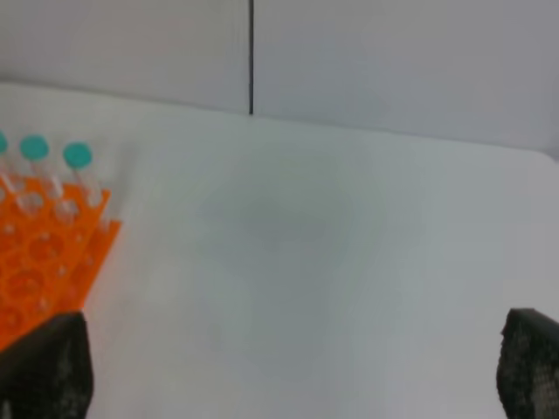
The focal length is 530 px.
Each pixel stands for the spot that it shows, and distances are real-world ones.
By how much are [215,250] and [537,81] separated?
362mm

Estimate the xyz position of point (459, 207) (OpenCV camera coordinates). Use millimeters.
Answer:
(188, -3, 562)

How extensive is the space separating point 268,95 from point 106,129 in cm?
18.3

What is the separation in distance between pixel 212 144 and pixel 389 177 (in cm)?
19.7

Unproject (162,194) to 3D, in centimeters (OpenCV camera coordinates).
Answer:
(-12.0, -1.6, 54.0)

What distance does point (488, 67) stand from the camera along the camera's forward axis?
53.3 centimetres

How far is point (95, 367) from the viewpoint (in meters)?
0.428

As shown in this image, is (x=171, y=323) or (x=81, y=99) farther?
(x=81, y=99)

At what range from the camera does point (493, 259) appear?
20.59 inches

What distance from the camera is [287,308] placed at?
18.57 inches

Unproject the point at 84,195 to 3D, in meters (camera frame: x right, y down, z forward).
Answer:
(-0.167, -0.012, 0.456)

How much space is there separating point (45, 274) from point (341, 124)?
35.7 centimetres

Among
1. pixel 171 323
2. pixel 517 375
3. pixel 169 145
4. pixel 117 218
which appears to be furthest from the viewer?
pixel 169 145

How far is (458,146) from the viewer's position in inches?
24.38

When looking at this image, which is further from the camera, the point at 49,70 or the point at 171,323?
the point at 49,70

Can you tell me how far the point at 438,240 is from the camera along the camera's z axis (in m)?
0.532

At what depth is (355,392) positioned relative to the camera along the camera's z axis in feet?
1.414

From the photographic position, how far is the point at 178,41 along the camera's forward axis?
1.821ft

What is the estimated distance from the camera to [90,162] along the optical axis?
0.419 meters

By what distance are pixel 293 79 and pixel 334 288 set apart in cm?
23.2

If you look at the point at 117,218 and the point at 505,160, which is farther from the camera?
the point at 505,160

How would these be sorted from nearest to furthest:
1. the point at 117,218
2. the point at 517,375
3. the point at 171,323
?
1. the point at 517,375
2. the point at 171,323
3. the point at 117,218

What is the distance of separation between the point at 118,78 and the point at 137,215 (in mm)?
182
